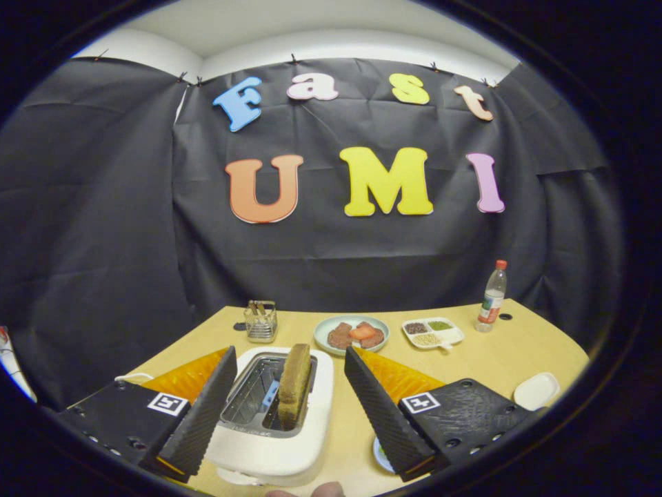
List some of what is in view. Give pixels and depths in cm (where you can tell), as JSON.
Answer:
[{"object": "wooden table", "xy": [490, 352]}, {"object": "plastic bottle", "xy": [492, 296]}, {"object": "white toaster", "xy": [269, 442]}, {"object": "small white dish", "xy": [535, 390]}, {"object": "wire rack", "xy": [261, 322]}, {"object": "white divided dish", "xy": [432, 333], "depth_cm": 53.8}]

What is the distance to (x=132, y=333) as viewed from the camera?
49.2 cm

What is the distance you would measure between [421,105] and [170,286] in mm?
1452

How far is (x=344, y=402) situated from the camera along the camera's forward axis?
310 mm

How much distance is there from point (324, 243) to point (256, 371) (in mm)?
656

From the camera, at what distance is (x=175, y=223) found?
2.568 feet

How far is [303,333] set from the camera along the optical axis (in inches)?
23.55

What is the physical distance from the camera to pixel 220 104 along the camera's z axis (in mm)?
764

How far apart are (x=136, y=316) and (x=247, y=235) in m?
0.589

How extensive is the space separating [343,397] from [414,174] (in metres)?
0.870

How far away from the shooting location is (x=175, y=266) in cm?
76.5

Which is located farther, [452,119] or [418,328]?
[452,119]

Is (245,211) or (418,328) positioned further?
(245,211)

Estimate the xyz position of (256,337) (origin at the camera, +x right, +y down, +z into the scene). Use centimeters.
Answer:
(-19.1, 27.4, 52.7)

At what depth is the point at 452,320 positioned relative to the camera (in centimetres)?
62.4

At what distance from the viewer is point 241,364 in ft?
0.713

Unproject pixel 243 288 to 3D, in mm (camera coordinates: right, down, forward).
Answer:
(-361, 193, 858)
